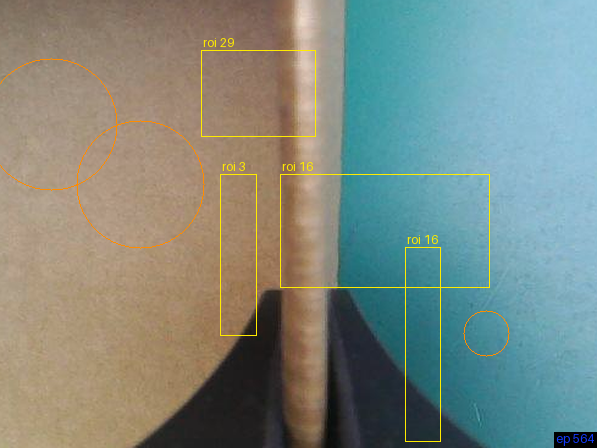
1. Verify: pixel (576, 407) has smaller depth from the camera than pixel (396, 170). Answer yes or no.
yes
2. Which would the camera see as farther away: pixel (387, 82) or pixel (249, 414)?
pixel (387, 82)
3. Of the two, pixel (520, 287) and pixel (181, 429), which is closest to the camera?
pixel (181, 429)
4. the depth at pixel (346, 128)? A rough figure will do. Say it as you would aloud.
thirty-eight centimetres
